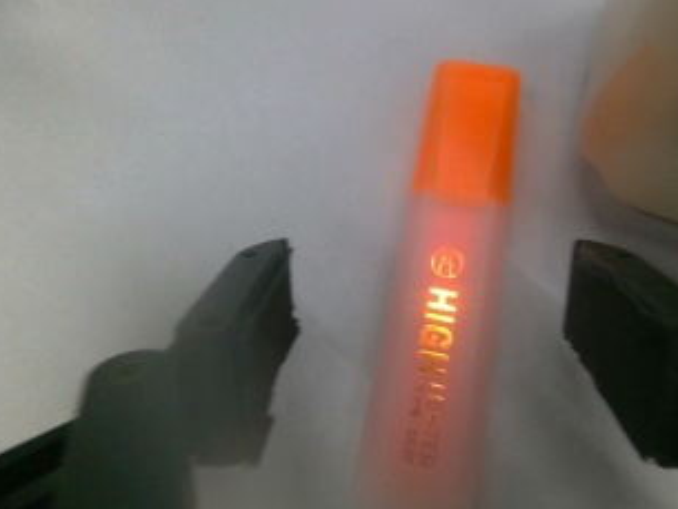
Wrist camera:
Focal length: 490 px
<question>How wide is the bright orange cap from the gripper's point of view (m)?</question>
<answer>0.021 metres</answer>
